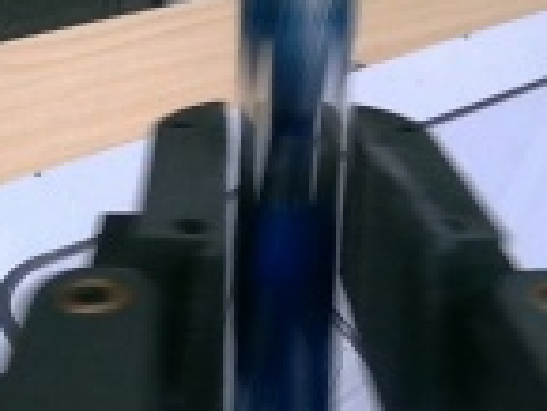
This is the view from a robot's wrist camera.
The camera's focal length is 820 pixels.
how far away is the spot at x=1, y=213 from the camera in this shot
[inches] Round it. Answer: Approximately 10 in
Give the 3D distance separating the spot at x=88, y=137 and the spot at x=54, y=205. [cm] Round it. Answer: Approximately 6 cm
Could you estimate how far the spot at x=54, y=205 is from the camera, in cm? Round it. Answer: Approximately 26 cm
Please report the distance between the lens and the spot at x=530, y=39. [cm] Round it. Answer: Approximately 37 cm
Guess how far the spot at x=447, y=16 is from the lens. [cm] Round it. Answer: Approximately 42 cm
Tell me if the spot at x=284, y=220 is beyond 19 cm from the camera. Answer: Nope
